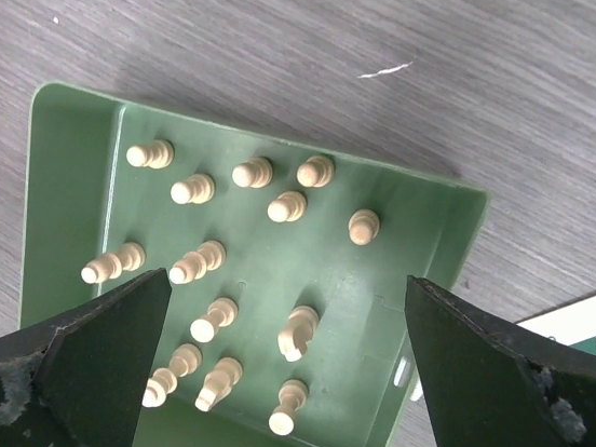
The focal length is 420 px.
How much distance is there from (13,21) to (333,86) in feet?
0.638

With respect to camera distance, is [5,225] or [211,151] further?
[5,225]

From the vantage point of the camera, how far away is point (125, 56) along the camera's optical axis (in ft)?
0.768

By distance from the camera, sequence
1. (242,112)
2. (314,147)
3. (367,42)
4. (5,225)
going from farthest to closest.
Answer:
1. (5,225)
2. (242,112)
3. (367,42)
4. (314,147)

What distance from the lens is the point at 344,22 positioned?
0.204 meters

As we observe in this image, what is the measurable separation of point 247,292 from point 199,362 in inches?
2.20

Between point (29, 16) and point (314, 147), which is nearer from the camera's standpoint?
point (314, 147)

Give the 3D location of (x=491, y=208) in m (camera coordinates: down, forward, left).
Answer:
(-0.007, 0.205, -0.094)

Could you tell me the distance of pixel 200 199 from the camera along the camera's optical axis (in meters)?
0.227

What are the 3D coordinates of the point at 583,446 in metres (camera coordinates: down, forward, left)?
(0.032, 0.060, -0.041)

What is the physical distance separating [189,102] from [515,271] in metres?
0.190

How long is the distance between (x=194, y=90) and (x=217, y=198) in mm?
59

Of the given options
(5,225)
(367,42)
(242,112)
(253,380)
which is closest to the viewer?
(367,42)

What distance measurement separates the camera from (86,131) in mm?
219

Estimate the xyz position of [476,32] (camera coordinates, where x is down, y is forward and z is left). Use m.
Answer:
(-0.086, 0.192, -0.080)

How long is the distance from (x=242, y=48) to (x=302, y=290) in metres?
0.132

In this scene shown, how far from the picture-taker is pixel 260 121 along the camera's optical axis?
0.223 metres

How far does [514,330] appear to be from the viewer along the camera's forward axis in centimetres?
9.3

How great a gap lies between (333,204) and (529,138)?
9.6cm

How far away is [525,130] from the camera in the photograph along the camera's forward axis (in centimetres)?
19.5

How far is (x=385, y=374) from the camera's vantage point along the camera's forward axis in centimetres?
23.2

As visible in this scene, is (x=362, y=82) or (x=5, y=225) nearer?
(x=362, y=82)

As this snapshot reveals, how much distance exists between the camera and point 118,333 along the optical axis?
0.108 meters
